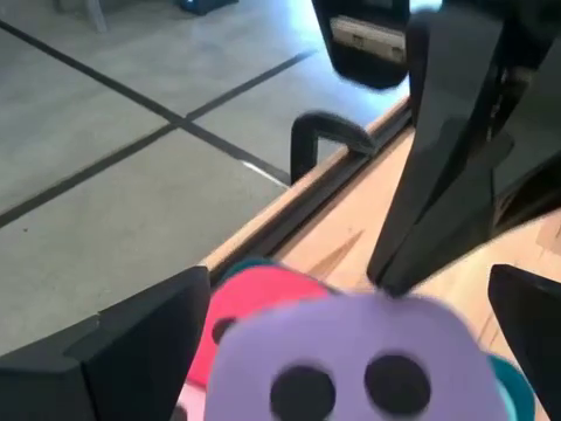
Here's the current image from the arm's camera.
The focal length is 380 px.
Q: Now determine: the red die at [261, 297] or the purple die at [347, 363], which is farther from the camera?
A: the red die
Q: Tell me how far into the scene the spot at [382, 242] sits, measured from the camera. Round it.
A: approx. 4 inches
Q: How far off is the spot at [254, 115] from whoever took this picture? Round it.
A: approx. 83 inches
